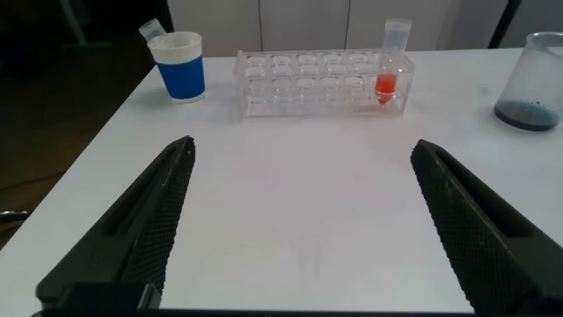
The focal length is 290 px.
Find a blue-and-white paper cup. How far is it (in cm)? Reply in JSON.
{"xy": [182, 67], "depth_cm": 41.7}
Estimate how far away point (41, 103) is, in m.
2.066
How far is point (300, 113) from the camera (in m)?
0.417
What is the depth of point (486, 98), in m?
0.440
